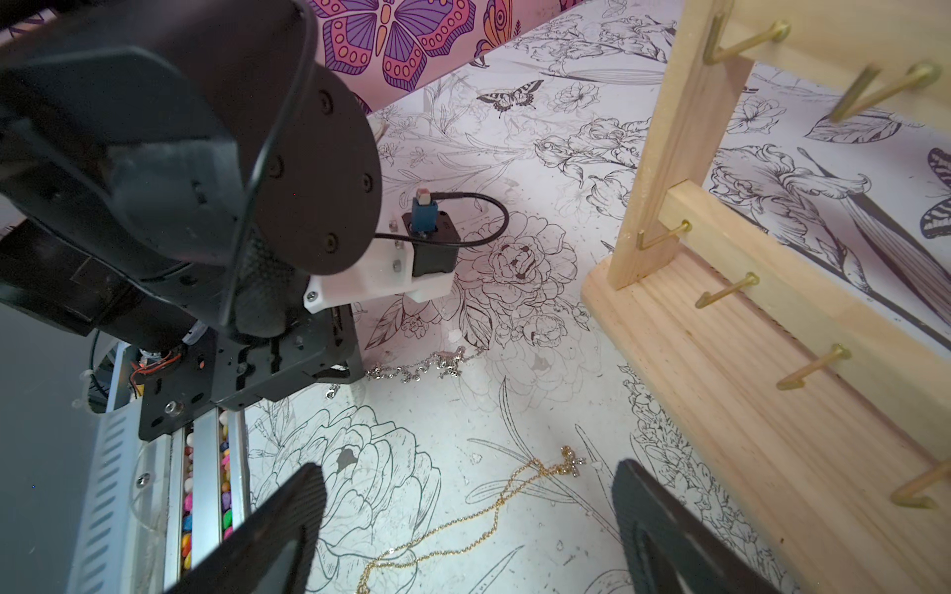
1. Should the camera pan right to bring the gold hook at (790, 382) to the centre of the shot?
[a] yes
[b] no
a
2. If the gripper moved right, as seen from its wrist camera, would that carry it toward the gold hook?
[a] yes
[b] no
a
